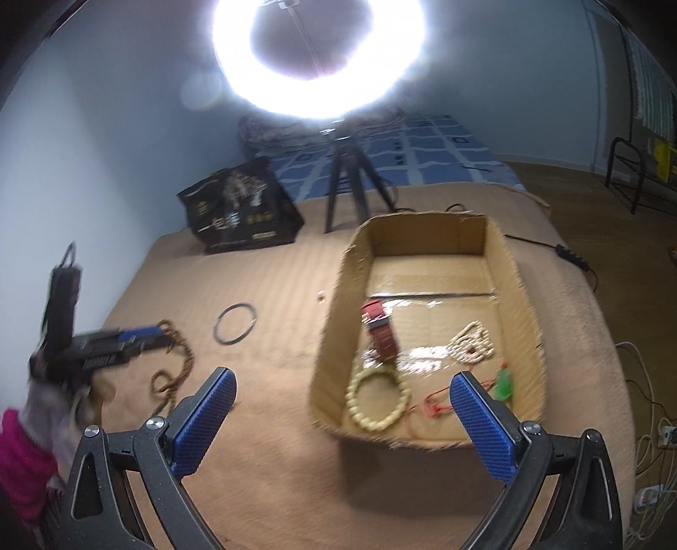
1. Estimate how far from the lens the point at (392, 237) is. Use cm.
Around 34.2cm
2. Estimate how far from the lens the point at (462, 96) is. Use cm.
Around 106.9cm
3. Estimate how far from the lens the point at (138, 366) is. Use cm.
Around 33.7cm
4. Estimate how far from the lens the point at (166, 356) is. Use cm.
Around 33.8cm
5. Estimate how far from the lens the point at (318, 373) is. Use cm.
Around 20.0cm
6. Estimate how far from the lens the point at (286, 506) is. Use cm.
Around 17.3cm
7. Find out if the point at (289, 325) is farther than 80cm from the camera
Return a boolean.
False
